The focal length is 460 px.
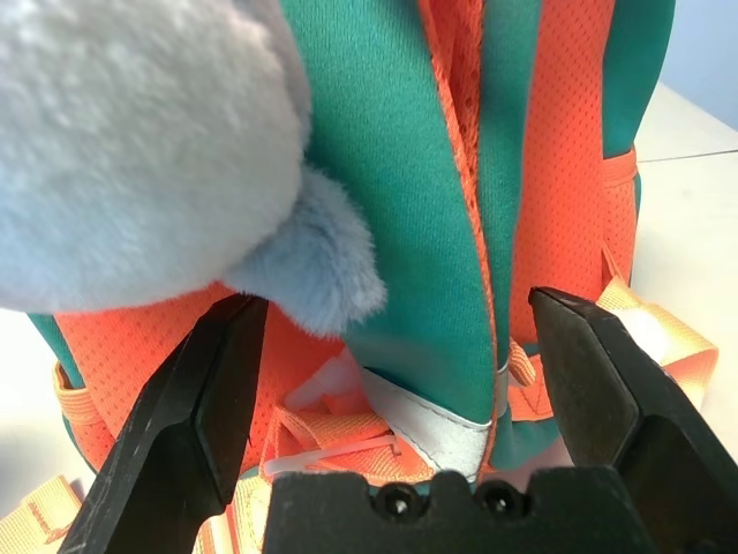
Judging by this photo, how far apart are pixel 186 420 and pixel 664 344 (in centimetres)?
18.8

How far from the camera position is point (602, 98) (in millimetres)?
185

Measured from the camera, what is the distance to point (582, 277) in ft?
0.674

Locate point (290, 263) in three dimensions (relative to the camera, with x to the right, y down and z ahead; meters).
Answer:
(-0.012, -0.002, 0.074)

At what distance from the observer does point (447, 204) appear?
0.090m

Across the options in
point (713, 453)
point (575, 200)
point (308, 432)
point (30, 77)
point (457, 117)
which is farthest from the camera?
point (575, 200)

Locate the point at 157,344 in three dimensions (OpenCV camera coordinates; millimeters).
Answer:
(-62, 21, 138)

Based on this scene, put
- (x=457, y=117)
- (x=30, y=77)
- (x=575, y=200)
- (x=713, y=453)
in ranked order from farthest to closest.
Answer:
(x=575, y=200)
(x=457, y=117)
(x=713, y=453)
(x=30, y=77)

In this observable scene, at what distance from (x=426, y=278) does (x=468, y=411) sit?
0.116ft

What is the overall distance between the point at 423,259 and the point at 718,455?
0.057 meters

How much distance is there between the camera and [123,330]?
13.5cm

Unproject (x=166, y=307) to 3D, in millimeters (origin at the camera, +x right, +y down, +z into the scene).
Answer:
(-57, 9, 132)

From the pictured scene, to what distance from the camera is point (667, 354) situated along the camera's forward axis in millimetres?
183

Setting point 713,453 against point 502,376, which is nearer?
point 713,453

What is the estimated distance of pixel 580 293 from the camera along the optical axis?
20.8 centimetres

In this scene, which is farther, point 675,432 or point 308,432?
point 308,432

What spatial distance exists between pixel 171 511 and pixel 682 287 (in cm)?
31.7

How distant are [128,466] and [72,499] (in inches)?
7.64

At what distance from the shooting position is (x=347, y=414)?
14.2 centimetres

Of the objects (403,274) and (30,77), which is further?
(403,274)

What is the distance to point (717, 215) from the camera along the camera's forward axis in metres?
0.342

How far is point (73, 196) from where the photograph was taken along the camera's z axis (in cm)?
4.1
